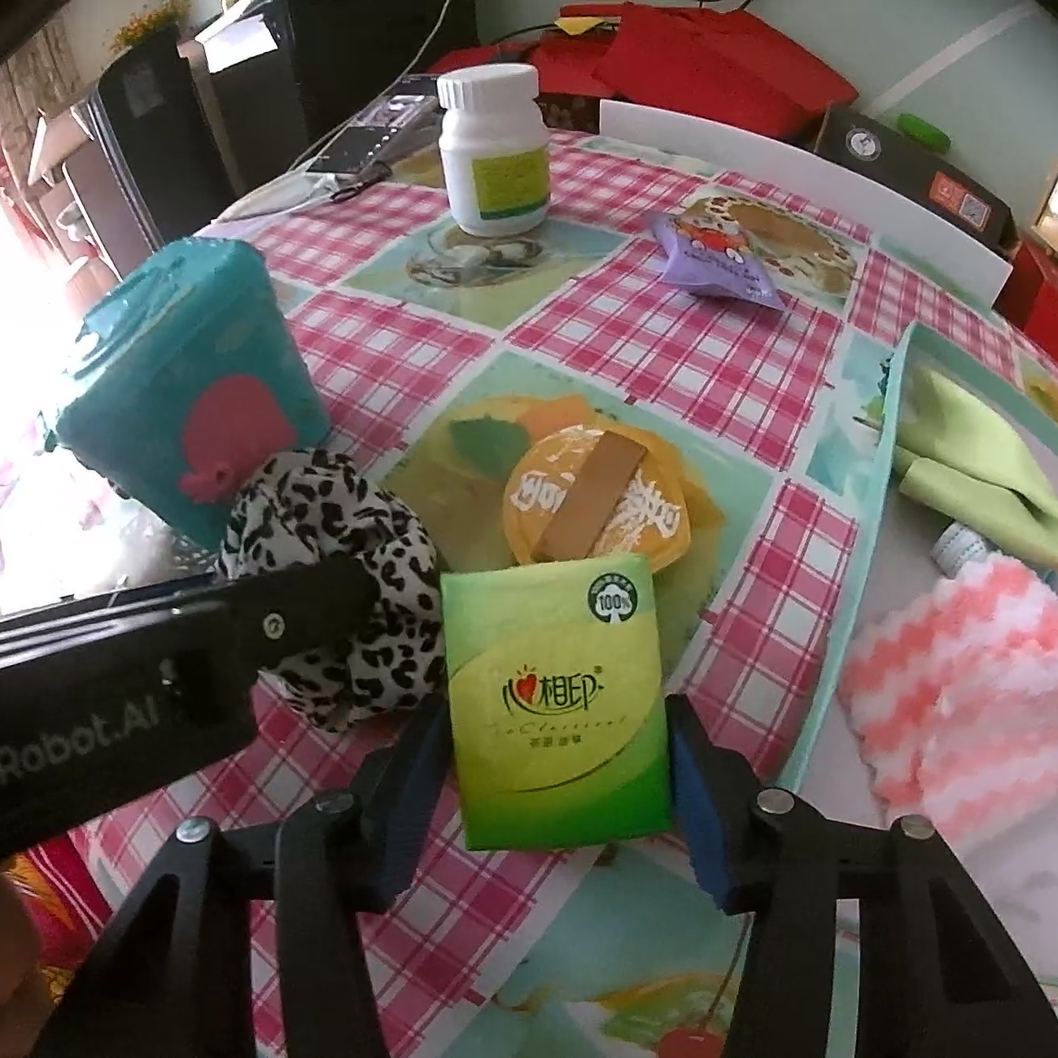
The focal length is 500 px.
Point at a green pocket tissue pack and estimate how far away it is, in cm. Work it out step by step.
Location: (562, 708)
Edge pixels: (450, 713), (662, 694)
Size in the image = √((662 - 450)² + (713 - 694)²) = 213 px
Actual size ≈ 4.4 cm
Distance from the camera = focal length × actual size / size in the image = 500 × 4.4 / 213 = 10.3 cm
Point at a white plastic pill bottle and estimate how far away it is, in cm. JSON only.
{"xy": [494, 155], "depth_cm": 18.3}
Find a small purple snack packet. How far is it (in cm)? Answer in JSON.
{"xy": [714, 260], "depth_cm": 19.4}
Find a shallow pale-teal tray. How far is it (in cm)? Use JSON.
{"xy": [880, 455], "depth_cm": 13.5}
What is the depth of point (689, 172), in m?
0.272
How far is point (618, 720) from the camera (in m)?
0.099
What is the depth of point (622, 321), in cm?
19.3
